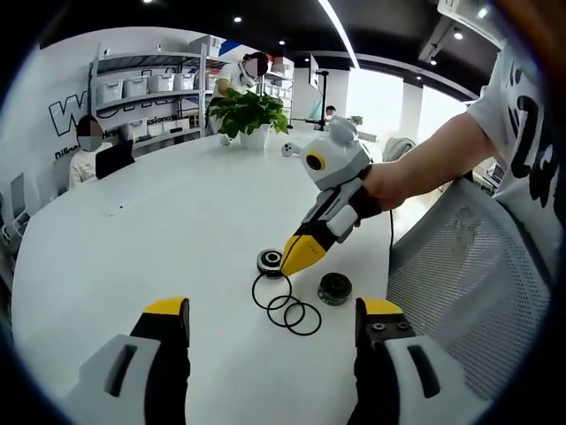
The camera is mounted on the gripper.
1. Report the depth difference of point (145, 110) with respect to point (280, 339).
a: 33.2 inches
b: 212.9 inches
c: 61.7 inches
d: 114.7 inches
c
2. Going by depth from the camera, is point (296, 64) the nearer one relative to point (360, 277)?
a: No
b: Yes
a
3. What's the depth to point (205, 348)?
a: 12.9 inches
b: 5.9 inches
b
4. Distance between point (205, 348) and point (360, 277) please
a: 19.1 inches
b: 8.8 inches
b
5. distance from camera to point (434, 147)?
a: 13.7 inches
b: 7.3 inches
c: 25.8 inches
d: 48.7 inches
b
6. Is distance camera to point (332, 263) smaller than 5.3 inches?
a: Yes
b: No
b
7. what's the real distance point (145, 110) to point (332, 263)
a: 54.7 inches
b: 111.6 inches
b
